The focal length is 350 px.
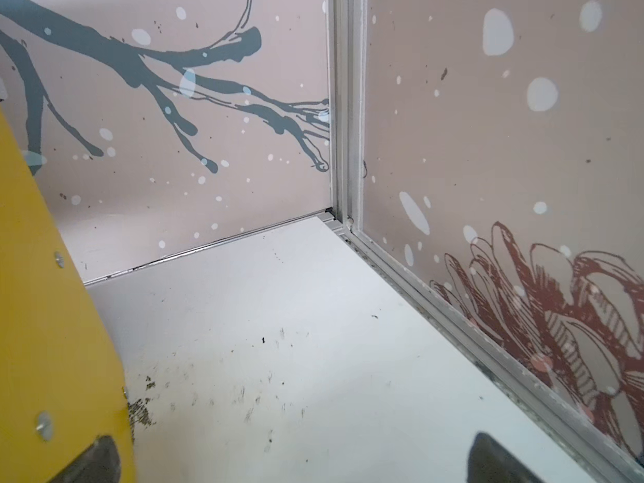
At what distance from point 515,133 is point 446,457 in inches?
9.68

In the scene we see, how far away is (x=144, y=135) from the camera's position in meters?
0.43

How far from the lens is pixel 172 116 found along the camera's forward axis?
1.429 feet

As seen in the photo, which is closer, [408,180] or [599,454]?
[599,454]

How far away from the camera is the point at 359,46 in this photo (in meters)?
0.45

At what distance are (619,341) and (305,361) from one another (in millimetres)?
245

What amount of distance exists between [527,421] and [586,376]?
0.08 metres

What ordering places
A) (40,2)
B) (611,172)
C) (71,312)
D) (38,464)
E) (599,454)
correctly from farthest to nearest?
(40,2)
(599,454)
(611,172)
(71,312)
(38,464)

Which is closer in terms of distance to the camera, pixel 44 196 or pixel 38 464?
pixel 38 464

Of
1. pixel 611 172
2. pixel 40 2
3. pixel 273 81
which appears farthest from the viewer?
pixel 273 81

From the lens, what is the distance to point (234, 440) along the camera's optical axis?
0.26 meters

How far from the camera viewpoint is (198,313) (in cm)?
37.7

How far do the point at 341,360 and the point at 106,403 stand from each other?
192 millimetres

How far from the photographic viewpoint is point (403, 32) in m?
0.39

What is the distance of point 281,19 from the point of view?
1.458ft

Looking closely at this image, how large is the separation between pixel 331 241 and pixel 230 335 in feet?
0.64

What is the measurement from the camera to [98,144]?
41.1 cm

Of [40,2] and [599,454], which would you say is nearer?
[599,454]

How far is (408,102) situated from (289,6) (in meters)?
0.19

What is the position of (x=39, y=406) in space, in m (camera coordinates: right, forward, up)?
(-0.116, 0.132, -0.063)

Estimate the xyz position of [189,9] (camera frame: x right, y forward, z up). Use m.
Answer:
(-0.153, 0.398, 0.250)

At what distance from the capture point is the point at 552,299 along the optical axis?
321 mm

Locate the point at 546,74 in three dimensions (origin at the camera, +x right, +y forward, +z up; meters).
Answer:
(0.163, 0.274, 0.114)
